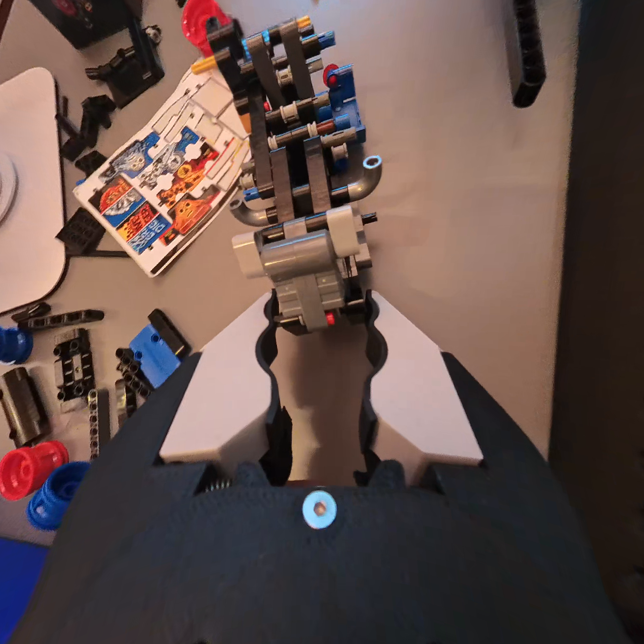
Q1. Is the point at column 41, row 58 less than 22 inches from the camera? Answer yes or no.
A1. Yes

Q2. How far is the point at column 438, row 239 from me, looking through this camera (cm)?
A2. ~15.5 centimeters

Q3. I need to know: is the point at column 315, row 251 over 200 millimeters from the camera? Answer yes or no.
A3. No

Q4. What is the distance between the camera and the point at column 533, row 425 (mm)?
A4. ~133 millimeters

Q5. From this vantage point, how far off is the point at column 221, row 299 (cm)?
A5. ~18.0 centimeters

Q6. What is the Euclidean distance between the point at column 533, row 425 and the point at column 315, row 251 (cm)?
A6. ~13.8 centimeters

